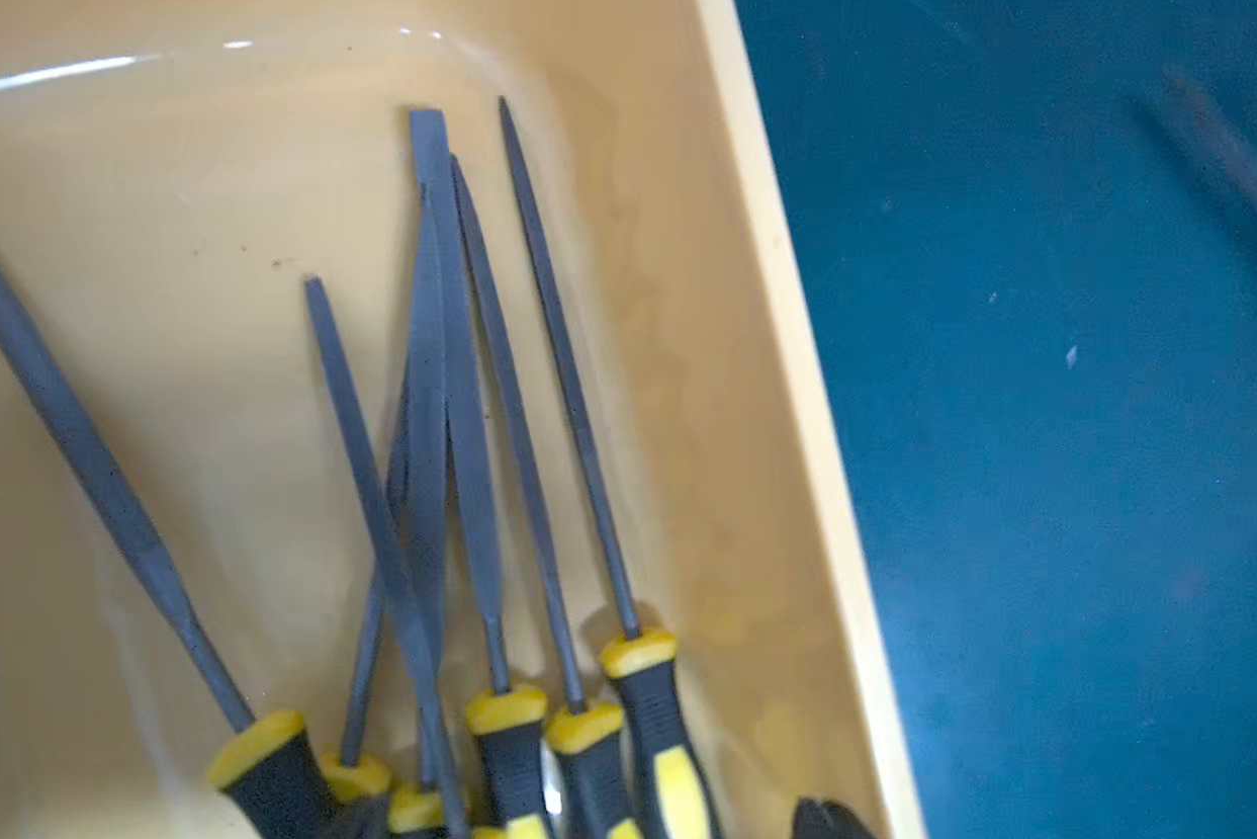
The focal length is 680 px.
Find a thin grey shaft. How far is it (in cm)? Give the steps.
Location: (513, 144)
Edges: (501, 100), (632, 638)
Apparent size = √((632 - 501)² + (638 - 100)²) = 554 px
True size ≈ 11.4 cm
Depth = focal length × true size / apparent size = 680 × 11.4 / 554 = 14.0 cm
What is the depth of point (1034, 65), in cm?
18.8
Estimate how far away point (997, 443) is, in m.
0.18
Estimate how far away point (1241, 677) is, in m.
0.20
